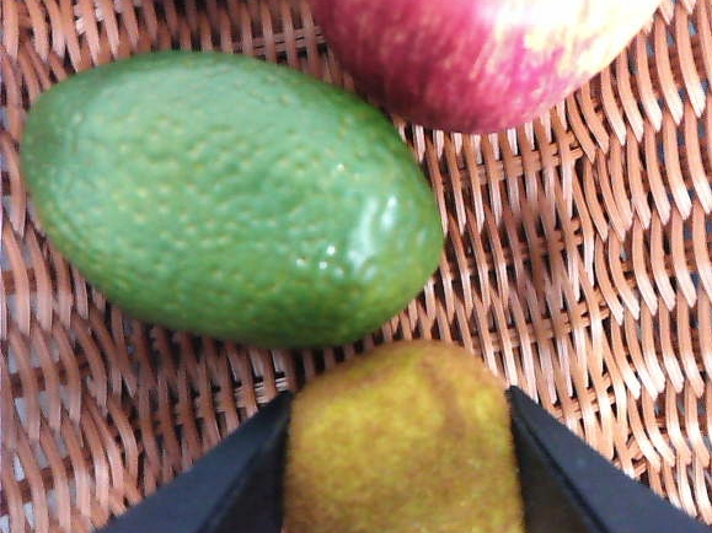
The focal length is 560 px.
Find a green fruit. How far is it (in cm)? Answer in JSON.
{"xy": [239, 202], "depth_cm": 9.6}
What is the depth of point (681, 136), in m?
0.132
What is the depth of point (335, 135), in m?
0.099
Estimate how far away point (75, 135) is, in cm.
9.7
